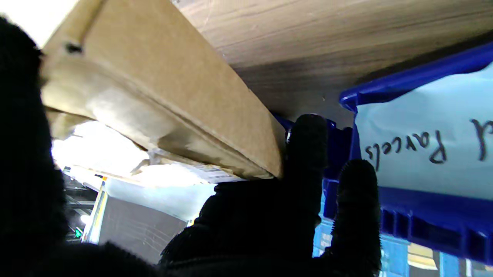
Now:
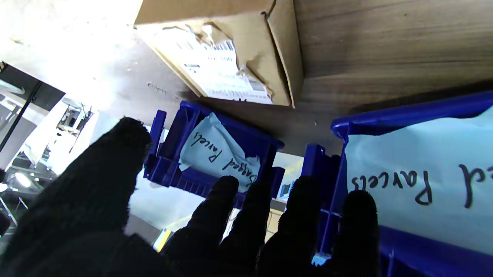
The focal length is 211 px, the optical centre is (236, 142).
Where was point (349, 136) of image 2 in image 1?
[358, 106]
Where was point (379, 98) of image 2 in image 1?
[384, 64]
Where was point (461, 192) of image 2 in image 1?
[474, 146]
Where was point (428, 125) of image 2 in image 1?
[437, 85]
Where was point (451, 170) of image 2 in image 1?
[463, 126]
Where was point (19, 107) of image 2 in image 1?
hidden
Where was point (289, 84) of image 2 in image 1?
moved
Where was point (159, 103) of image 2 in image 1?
hidden
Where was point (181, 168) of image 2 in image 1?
hidden
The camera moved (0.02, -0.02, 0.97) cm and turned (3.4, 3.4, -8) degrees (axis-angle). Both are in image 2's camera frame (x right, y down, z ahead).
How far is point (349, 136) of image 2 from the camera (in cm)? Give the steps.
In image 1: (358, 106)
Lens distortion: small
Corrected for the turn = (358, 106) rotated by (-3.4, -3.4, 8) degrees = (344, 135)
Parallax in x = 344 - 349 = -5 px, too small to triangulate
Depth by eye ≈ 20.1 cm
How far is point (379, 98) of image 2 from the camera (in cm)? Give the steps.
In image 1: (384, 64)
Lens distortion: small
Corrected for the turn = (384, 64) rotated by (-3.4, -3.4, 8) degrees = (372, 100)
Parallax in x = 372 - 379 = -7 px, too small to triangulate
Depth by eye ≈ 18.7 cm
